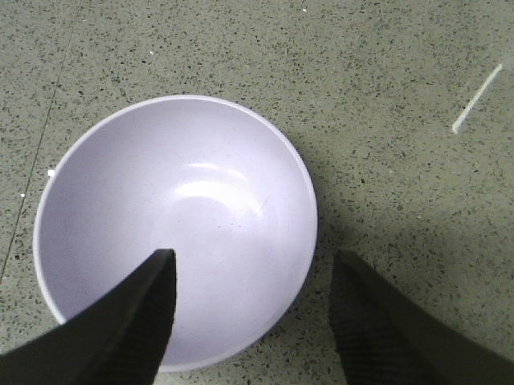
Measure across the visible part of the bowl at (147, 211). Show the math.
Physical size ≈ 13.2 cm
Edges: (56, 168), (301, 286)
Size in the image = √((301 − 56)² + (286 − 168)²) = 272 px
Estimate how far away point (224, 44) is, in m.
0.298
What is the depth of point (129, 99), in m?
0.282
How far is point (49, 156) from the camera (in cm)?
26.7
